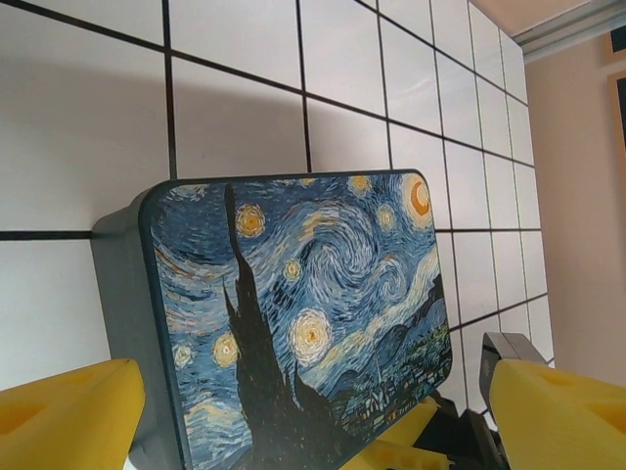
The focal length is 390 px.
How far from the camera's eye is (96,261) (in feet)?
0.561

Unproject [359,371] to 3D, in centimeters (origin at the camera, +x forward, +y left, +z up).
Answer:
(18.0, -2.3, -6.3)

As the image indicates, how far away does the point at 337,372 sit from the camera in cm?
17.1

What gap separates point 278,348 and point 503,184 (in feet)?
1.538

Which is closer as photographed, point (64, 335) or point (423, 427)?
point (64, 335)

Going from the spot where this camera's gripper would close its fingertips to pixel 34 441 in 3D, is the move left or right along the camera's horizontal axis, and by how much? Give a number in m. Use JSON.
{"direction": "left", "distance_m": 0.045}

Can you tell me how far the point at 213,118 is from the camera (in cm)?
22.5

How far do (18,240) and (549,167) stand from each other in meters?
0.712

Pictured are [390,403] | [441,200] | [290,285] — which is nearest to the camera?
[290,285]

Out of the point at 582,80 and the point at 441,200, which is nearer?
the point at 441,200

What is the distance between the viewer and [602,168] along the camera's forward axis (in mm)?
588

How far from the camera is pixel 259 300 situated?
5.74 inches

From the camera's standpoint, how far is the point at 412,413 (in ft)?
0.830

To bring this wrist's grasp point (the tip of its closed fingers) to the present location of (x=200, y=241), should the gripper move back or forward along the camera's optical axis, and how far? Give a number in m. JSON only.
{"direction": "forward", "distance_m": 0.038}

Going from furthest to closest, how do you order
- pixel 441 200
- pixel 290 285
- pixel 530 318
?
pixel 530 318 → pixel 441 200 → pixel 290 285

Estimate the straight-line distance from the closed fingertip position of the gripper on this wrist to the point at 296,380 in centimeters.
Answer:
6.6

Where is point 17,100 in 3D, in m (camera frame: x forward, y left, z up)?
(0.161, 0.124, 0.058)

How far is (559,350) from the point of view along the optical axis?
62.1 centimetres

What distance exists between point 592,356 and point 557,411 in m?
0.672

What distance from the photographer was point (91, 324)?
0.173m

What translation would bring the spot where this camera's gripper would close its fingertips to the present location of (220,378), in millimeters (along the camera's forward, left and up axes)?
(39, 33, -14)

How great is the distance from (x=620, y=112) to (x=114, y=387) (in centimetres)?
74.0

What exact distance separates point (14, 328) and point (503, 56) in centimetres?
64.3

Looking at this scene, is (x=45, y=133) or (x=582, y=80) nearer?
(x=45, y=133)

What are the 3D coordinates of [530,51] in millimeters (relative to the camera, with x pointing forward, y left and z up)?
(640, -367, 310)

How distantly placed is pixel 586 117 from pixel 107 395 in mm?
741

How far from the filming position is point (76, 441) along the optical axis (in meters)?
0.070
